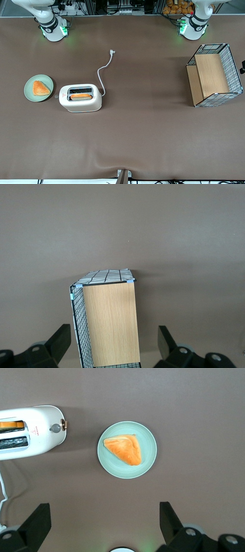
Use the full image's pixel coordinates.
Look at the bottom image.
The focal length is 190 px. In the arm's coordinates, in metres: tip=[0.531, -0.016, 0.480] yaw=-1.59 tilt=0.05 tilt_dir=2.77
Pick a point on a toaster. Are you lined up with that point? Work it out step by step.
Toaster: at (41, 439)
Spot straight below the gripper: (118, 427)
Offset right in the image ≈ -0.196 m
Offset up in the image ≈ -0.006 m
Image right, in the arm's axes = (cos(yaw), sin(yaw)) = (cos(-1.59), sin(-1.59)) = (-0.019, -1.000)
Image up, in the arm's axes = (-sin(yaw), cos(yaw)) = (1.000, -0.019)
Move = offset right · image right + offset up · image up = -0.196 · (-0.019, -1.000) + (-0.006) · (1.000, -0.019) = (-0.002, 0.196) m
New position = tip + move = (0.531, -0.016) + (-0.002, 0.196) = (0.529, 0.180) m
Distance to move = √((-0.002)² + 0.196²) = 0.196 m
Lined up (within 0.02 m)? 0.196 ≥ 0.02, so no
